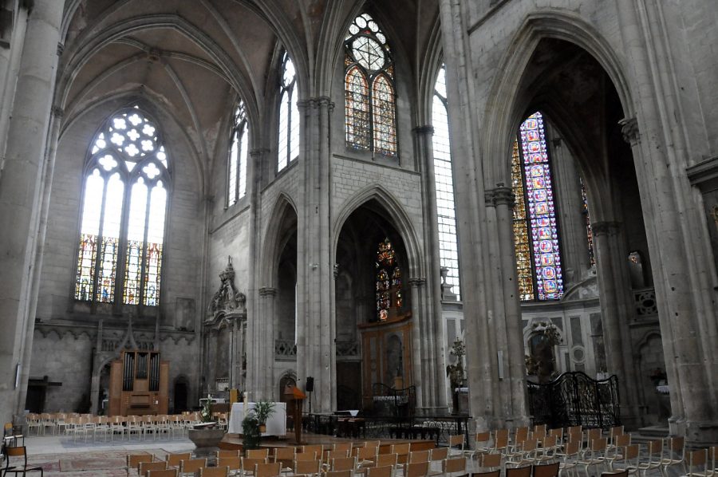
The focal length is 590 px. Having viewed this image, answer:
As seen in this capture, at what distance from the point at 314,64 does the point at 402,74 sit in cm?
450

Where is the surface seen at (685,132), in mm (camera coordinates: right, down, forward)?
(5504, -1794, 9977)

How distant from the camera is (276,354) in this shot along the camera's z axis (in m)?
24.8

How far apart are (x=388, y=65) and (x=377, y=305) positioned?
34.7 feet

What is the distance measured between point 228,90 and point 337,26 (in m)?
10.9

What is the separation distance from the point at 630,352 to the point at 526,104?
6.89 meters

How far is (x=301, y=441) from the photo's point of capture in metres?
12.8

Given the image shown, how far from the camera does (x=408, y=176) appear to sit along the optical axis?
24203mm

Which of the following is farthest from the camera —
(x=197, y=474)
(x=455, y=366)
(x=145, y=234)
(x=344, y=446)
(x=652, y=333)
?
(x=145, y=234)

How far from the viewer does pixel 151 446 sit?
633 inches

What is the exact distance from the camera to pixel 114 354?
28516mm

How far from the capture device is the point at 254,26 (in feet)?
86.6

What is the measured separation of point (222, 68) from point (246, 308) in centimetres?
1121

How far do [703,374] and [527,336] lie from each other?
13.3m

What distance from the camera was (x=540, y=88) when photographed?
1518 centimetres

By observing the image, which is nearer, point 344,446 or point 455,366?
point 344,446

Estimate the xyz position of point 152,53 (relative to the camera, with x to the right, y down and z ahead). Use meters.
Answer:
(-10.21, -9.15, 29.33)

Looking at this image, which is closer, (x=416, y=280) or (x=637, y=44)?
(x=637, y=44)

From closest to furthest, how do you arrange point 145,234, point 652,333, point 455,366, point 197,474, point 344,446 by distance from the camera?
point 197,474, point 344,446, point 652,333, point 455,366, point 145,234

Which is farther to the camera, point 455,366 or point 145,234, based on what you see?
point 145,234

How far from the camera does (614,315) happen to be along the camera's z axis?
51.9ft

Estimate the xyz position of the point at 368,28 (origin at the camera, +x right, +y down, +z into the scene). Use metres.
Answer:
(0.43, -9.00, 25.34)

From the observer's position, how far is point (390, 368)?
24766 mm
